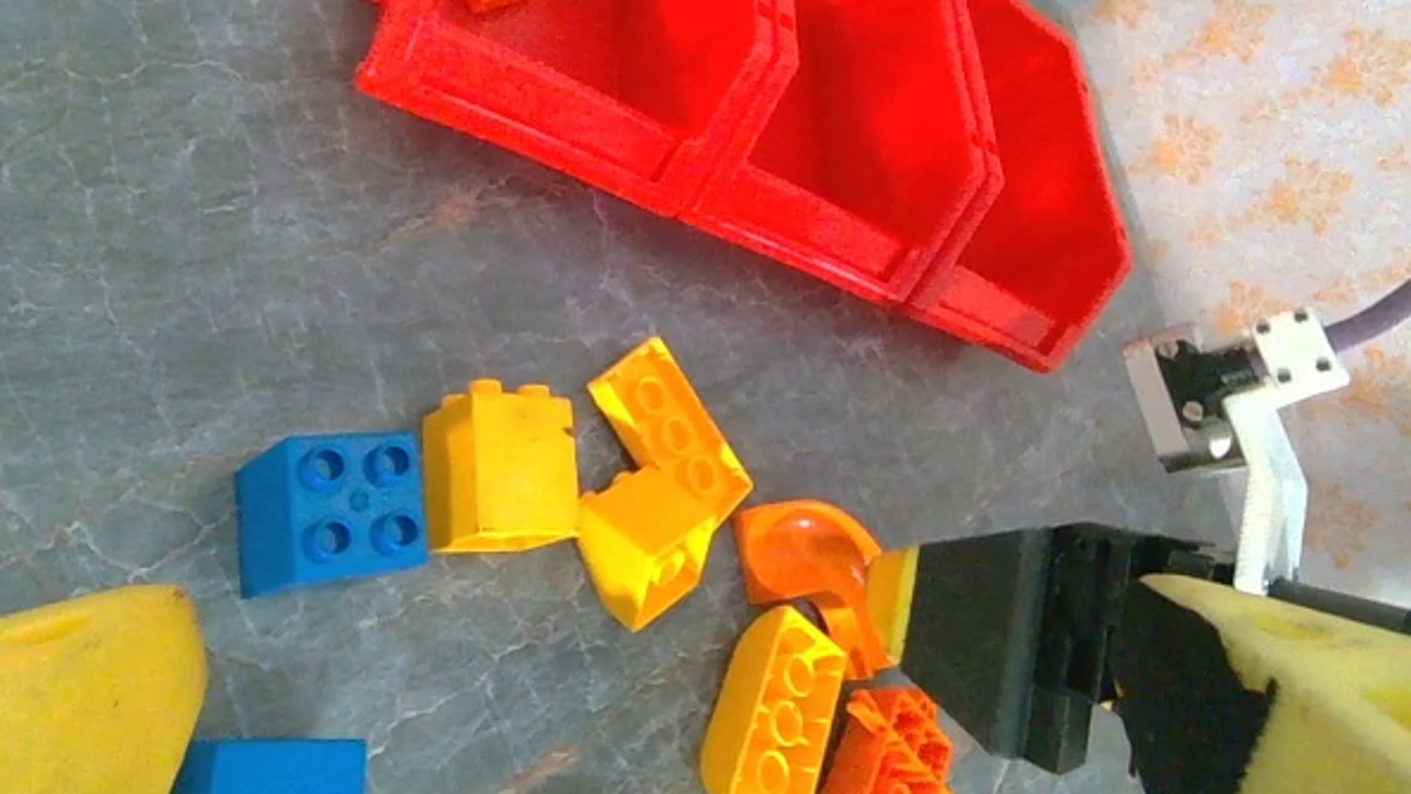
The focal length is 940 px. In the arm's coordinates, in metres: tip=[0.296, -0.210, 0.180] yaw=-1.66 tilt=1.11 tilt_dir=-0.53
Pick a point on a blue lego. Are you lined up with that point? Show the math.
Blue lego: at (248, 792)
Going straight down, the gripper lands at: (170, 710)
Error right in the image ~ 0.010 m
Error up in the image ~ -0.016 m
Image right, in the arm's axes = (cos(yaw), sin(yaw)) = (cos(-1.66), sin(-1.66)) = (-0.089, -0.996)
Image up, in the arm's axes = (-sin(yaw), cos(yaw)) = (0.996, -0.089)
Move = error right * image right + error up * image up = 0.010 * (-0.089, -0.996) + (-0.016) * (0.996, -0.089) = (-0.017, -0.009) m
Target = tip + move = (0.296, -0.210) + (-0.017, -0.009) = (0.279, -0.219) m
Distance to move = sqrt((-0.017)**2 + (-0.009)**2) = 0.019 m
Lined up (within 0.02 m)? 0.019 < 0.02, so yes
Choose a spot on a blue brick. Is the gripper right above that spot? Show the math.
Blue brick: at (331, 505)
Going straight down, the gripper lands at: (170, 710)
Error right in the image ~ 0.015 m
Error up in the image ~ 0.041 m
Image right, in the arm's axes = (cos(yaw), sin(yaw)) = (cos(-1.66), sin(-1.66)) = (-0.089, -0.996)
Image up, in the arm's axes = (-sin(yaw), cos(yaw)) = (0.996, -0.089)
Move = error right * image right + error up * image up = 0.015 * (-0.089, -0.996) + 0.041 * (0.996, -0.089) = (0.040, -0.019) m
Target = tip + move = (0.296, -0.210) + (0.040, -0.019) = (0.336, -0.229) m
Distance to move = sqrt(0.040**2 + (-0.019)**2) = 0.044 m
Lined up (within 0.02 m)? 0.044 >= 0.02, so no
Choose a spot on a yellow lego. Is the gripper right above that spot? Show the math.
Yellow lego: at (780, 695)
Going straight down, the gripper lands at: (170, 710)
Error right in the image ~ 0.177 m
Error up in the image ~ 0.011 m
Image right, in the arm's axes = (cos(yaw), sin(yaw)) = (cos(-1.66), sin(-1.66)) = (-0.089, -0.996)
Image up, in the arm's axes = (-sin(yaw), cos(yaw)) = (0.996, -0.089)
Move = error right * image right + error up * image up = 0.177 * (-0.089, -0.996) + 0.011 * (0.996, -0.089) = (-0.005, -0.177) m
Target = tip + move = (0.296, -0.210) + (-0.005, -0.177) = (0.291, -0.387) m
Distance to move = sqrt((-0.005)**2 + (-0.177)**2) = 0.177 m
Lined up (within 0.02 m)? 0.177 >= 0.02, so no
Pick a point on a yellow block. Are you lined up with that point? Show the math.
Yellow block: at (642, 531)
Going straight down, the gripper lands at: (170, 710)
Error right in the image ~ 0.114 m
Error up in the image ~ 0.052 m
Image right, in the arm's axes = (cos(yaw), sin(yaw)) = (cos(-1.66), sin(-1.66)) = (-0.089, -0.996)
Image up, in the arm's axes = (-sin(yaw), cos(yaw)) = (0.996, -0.089)
Move = error right * image right + error up * image up = 0.114 * (-0.089, -0.996) + 0.052 * (0.996, -0.089) = (0.042, -0.118) m
Target = tip + move = (0.296, -0.210) + (0.042, -0.118) = (0.338, -0.328) m
Distance to move = sqrt(0.042**2 + (-0.118)**2) = 0.125 m
Lined up (within 0.02 m)? 0.125 >= 0.02, so no
